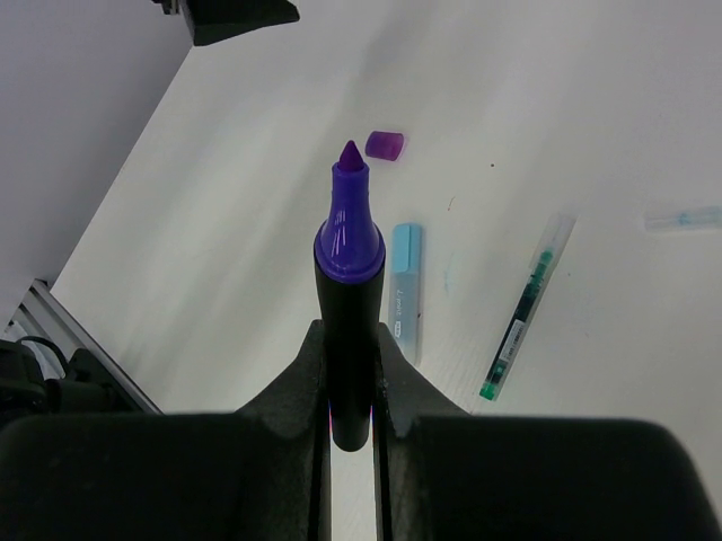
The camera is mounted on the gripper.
which farther pixel (x=280, y=470) or pixel (x=593, y=124): Pixel (x=593, y=124).
depth reading for pixel (x=470, y=102): 392 millimeters.
front-most of pixel (x=201, y=67), pixel (x=386, y=374): Pixel (x=386, y=374).
pixel (x=386, y=374) to pixel (x=545, y=358) straight line: 234 millimeters.
